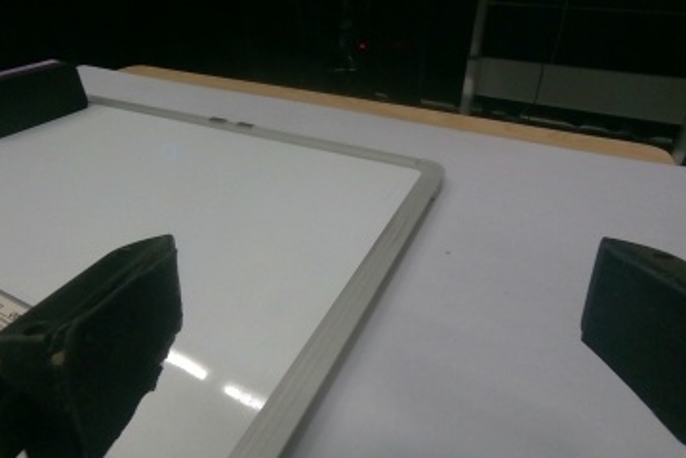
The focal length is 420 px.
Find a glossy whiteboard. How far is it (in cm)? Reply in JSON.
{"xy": [290, 212], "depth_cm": 28.7}
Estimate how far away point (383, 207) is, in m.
0.29
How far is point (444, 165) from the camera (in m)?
0.36
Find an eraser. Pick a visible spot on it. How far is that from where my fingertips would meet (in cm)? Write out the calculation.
Where the fingertips would meet: pixel (371, 253), depth ≈ 11.2 cm
Eraser: pixel (10, 100), depth ≈ 38.9 cm
Forward = object depth - fingertip depth = 38.9 - 11.2 = 27.7 cm
Right of the fingertips ≈ -32.0 cm
Down from the fingertips ≈ -12.8 cm
Straight-line distance = √(forward² + right² + down²) = √(27.7² + (-32.0)² + (-12.8)²) = 44.2 cm
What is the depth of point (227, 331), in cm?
20.6
